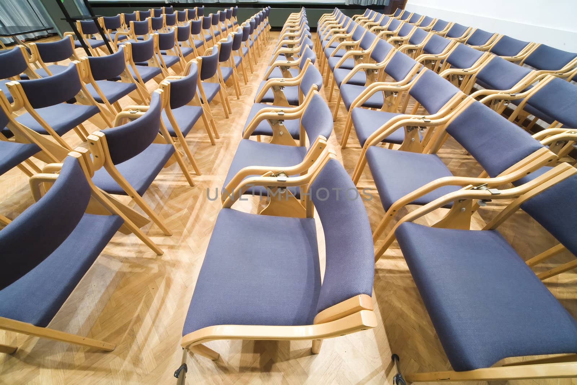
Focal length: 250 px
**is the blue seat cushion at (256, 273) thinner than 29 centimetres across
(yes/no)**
No

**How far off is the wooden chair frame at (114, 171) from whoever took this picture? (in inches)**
Approx. 38.8 inches

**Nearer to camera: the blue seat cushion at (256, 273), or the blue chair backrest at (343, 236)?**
The blue chair backrest

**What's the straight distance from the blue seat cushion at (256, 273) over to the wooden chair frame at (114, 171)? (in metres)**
Approx. 0.686 metres

